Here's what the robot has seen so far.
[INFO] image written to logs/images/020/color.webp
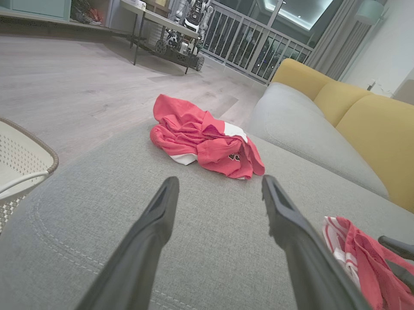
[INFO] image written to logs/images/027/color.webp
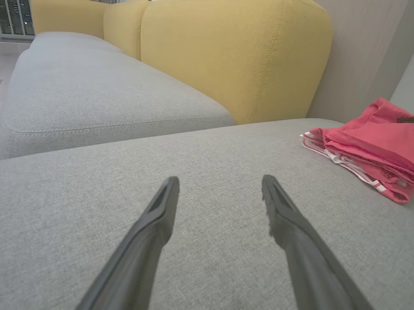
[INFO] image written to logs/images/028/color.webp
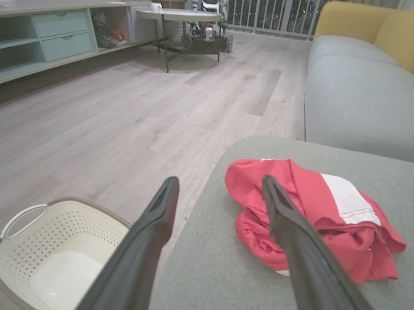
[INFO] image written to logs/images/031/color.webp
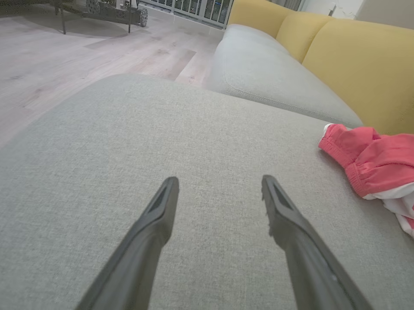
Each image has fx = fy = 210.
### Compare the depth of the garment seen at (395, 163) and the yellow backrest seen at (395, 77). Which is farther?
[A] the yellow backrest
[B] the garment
A

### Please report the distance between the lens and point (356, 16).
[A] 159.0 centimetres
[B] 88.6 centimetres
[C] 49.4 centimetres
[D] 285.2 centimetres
A

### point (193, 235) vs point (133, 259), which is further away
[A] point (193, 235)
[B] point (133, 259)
A

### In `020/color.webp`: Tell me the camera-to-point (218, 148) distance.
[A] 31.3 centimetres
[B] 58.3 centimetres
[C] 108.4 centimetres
A

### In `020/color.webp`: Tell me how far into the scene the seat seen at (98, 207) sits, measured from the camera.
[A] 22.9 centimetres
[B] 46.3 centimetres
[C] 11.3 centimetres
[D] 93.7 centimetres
A

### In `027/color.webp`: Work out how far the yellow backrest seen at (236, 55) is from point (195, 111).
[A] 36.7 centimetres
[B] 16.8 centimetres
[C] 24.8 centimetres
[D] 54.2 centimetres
C

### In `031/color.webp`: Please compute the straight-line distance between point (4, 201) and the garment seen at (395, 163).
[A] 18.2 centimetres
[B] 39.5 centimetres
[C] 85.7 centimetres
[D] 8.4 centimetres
B

